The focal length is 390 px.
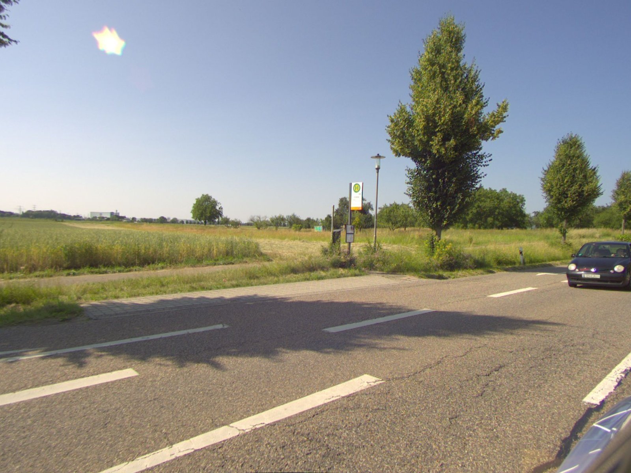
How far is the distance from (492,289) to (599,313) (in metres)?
3.47

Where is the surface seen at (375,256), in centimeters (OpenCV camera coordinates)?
(247, 80, 1644)

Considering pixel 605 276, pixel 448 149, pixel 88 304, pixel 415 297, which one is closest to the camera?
pixel 88 304

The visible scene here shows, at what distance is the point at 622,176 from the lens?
153ft

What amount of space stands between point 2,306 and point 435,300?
30.4ft

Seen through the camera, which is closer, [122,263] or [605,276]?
[605,276]

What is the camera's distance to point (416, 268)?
671 inches

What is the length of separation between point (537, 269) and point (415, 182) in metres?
7.00

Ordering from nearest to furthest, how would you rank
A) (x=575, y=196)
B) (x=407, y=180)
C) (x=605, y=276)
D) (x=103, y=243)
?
1. (x=605, y=276)
2. (x=103, y=243)
3. (x=407, y=180)
4. (x=575, y=196)

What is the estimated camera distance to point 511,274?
16.8m

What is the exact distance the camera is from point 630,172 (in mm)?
46411

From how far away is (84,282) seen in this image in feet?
35.1

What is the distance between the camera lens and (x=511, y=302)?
9.30 m

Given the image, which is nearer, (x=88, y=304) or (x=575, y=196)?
(x=88, y=304)

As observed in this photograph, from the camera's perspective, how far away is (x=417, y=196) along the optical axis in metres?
19.6

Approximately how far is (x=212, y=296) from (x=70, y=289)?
3.38 meters

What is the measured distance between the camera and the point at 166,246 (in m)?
16.1

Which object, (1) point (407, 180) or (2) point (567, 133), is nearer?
(1) point (407, 180)

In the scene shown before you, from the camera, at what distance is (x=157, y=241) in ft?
55.8

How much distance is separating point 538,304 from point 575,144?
3096 cm

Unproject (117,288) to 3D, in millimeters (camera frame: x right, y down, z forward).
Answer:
(-5000, 1258, 9595)

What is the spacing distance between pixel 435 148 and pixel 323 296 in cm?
1068

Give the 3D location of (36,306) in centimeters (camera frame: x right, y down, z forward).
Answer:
(-543, 131, 731)
